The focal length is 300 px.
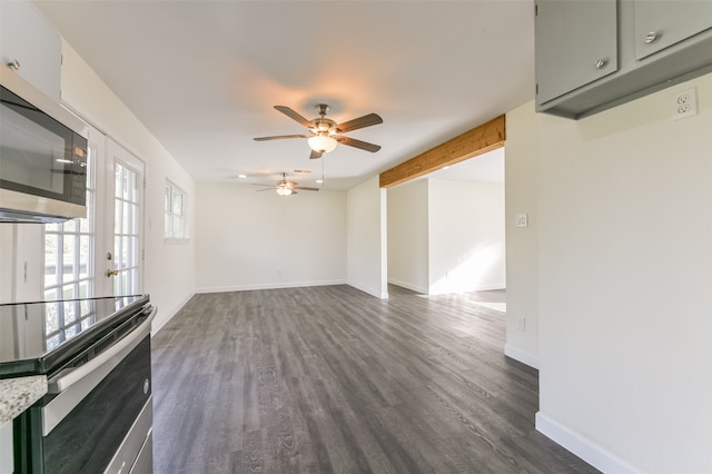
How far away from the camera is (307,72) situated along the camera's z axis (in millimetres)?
2232

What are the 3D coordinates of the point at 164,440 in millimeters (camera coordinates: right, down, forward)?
(-1147, 1214, 1813)

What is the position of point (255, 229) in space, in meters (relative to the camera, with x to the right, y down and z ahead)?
(-2.40, -0.17, 7.23)

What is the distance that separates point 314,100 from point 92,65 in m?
1.58

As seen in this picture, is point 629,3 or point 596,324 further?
point 596,324

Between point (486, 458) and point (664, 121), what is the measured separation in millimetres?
1893

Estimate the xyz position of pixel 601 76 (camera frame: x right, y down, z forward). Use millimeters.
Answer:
(1098, -720, 1358)

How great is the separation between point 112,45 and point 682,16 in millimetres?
2874

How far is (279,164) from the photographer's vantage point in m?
4.96

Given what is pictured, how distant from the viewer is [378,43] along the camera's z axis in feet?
6.26

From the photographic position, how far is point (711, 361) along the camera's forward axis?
1217 mm

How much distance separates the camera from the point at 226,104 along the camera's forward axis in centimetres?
271

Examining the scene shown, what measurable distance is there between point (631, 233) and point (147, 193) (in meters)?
4.30

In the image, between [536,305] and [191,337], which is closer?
[536,305]

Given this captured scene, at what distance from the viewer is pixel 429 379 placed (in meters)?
2.60

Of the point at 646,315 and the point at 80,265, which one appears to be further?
the point at 80,265

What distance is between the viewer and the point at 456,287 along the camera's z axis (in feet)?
22.2

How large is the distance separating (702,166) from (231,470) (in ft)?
8.53

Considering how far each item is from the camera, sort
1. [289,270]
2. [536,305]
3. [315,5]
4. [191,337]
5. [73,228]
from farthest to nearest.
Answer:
1. [289,270]
2. [191,337]
3. [536,305]
4. [73,228]
5. [315,5]

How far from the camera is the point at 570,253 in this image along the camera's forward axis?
1.75 m

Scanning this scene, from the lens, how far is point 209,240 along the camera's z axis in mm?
6879

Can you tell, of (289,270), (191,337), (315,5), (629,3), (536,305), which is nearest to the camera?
(629,3)

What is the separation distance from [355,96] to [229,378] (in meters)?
2.67
